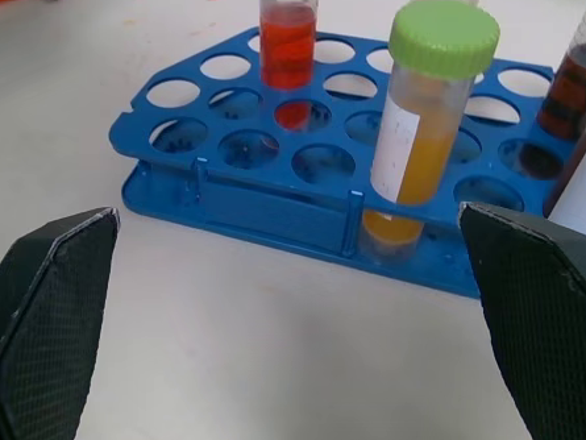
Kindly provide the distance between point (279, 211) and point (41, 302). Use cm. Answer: ~17.0cm
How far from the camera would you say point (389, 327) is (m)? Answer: Maybe 0.230m.
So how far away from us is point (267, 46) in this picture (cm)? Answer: I'd say 25.1cm.
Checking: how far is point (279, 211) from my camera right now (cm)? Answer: The camera is 23.1cm from point (279, 211).
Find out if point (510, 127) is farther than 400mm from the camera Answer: no
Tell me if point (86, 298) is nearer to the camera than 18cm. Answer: yes
